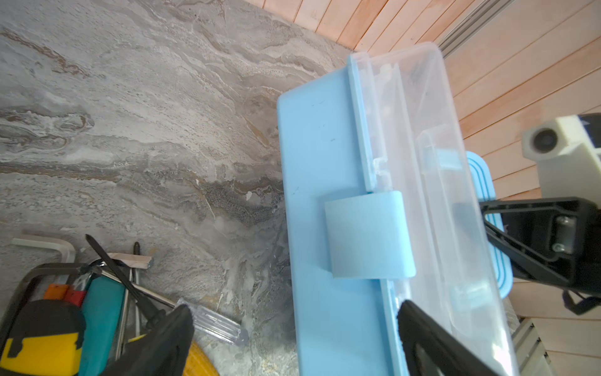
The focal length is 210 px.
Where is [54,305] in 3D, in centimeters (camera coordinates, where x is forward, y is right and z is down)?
(15.0, -17.2, 7.4)

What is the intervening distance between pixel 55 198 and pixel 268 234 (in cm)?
20.1

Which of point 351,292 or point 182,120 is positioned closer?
point 351,292

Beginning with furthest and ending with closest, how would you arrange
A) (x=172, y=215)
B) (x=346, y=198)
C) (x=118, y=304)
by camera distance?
1. (x=172, y=215)
2. (x=118, y=304)
3. (x=346, y=198)

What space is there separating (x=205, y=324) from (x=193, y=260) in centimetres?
5.9

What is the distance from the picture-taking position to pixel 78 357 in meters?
0.15

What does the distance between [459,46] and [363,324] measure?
848mm

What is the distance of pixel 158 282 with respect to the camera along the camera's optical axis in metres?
0.20

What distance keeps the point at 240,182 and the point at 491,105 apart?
0.73 meters

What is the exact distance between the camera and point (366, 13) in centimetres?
52.3

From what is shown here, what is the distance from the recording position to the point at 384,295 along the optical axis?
0.373 feet

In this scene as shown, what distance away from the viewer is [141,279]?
0.644ft

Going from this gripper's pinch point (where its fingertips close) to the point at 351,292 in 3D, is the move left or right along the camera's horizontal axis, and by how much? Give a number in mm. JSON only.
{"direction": "right", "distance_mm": 34}

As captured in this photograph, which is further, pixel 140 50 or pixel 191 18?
pixel 191 18

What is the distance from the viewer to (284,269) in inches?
10.41

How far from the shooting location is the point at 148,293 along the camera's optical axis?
0.612 feet

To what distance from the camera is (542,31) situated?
509 millimetres

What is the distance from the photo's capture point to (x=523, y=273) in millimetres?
177

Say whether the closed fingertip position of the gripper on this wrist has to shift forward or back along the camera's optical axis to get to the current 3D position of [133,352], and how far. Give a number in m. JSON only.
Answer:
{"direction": "back", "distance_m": 0.026}

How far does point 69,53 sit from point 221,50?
181 millimetres

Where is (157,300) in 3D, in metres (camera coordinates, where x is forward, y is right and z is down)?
(0.188, -0.123, 0.089)

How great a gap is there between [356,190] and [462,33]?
31.22 inches

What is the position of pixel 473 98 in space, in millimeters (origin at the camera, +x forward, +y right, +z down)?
(622, 527, -261)

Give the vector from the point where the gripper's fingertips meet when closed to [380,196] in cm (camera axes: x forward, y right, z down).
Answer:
(2.1, 4.7, -4.9)

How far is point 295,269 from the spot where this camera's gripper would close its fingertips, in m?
0.05

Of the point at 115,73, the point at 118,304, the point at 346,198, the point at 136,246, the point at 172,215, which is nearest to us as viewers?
the point at 346,198

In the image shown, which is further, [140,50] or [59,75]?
[140,50]
